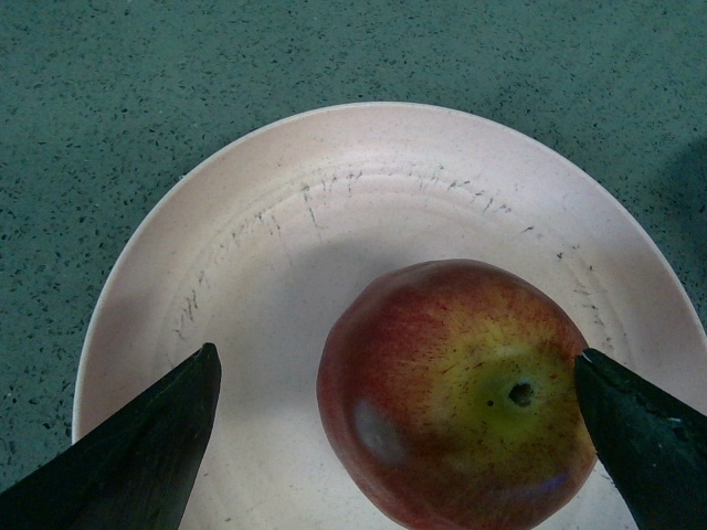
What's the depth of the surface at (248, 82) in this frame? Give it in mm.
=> 216 mm.
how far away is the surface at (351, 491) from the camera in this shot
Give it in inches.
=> Roughly 5.9 in.
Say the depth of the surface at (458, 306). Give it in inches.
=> Approximately 4.2 in.
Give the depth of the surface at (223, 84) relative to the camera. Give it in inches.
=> It's roughly 8.4 in from the lens.
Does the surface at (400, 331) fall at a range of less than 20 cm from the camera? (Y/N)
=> Y
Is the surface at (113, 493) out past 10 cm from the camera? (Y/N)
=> N
